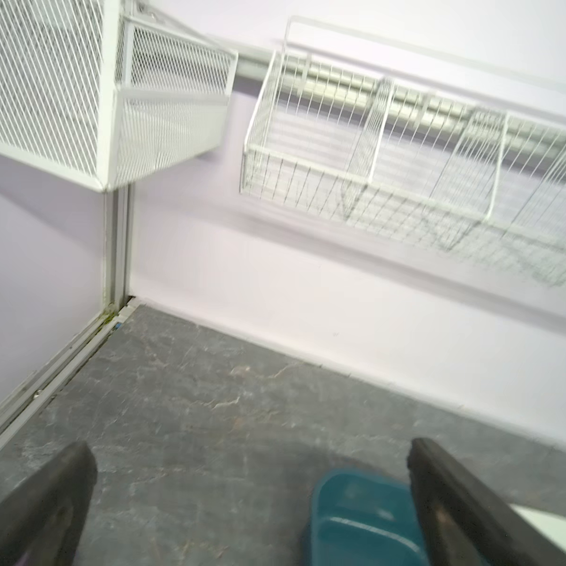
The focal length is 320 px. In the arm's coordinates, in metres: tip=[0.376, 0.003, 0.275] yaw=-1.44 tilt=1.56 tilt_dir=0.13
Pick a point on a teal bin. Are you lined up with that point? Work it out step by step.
Teal bin: pixel (362, 529)
Where the gripper would land, going straight down: below the picture
Error right in the picture ≈ 0.193 m
Error up in the picture ≈ 0.123 m
Picture right, in the arm's axes = (cos(yaw), sin(yaw)) = (cos(-1.44), sin(-1.44)) = (0.130, -0.991)
Picture up, in the arm's axes = (-sin(yaw), cos(yaw)) = (0.991, 0.130)
Move = error right × picture right + error up × picture up = 0.193 × (0.130, -0.991) + 0.123 × (0.991, 0.130) = (0.147, -0.175) m
New position = tip + move = (0.376, 0.003) + (0.147, -0.175) = (0.523, -0.172) m
Length of the move = √(0.147² + (-0.175)²) = 0.229 m
Lined up (within 0.02 m)? 0.229 ≥ 0.02, so no
